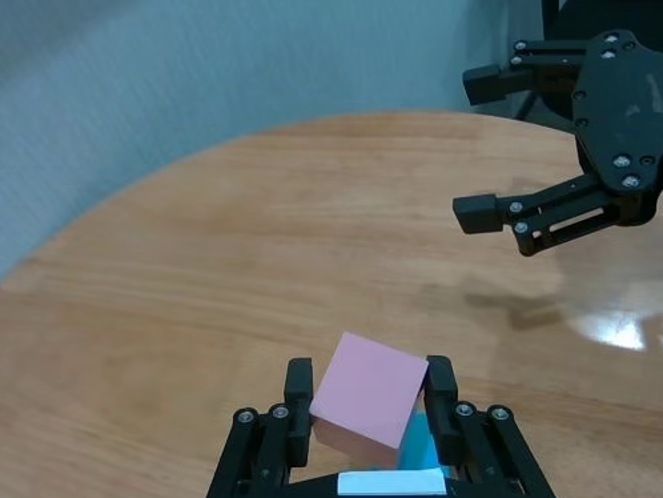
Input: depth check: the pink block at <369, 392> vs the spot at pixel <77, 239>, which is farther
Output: The spot at pixel <77, 239>.
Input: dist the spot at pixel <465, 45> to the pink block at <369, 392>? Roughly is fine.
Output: 1048 mm.
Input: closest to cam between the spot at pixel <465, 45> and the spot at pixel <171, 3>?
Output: The spot at pixel <171, 3>.
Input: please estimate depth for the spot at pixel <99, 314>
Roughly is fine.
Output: 370 mm.
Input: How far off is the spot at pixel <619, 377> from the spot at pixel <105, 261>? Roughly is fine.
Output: 354 mm.
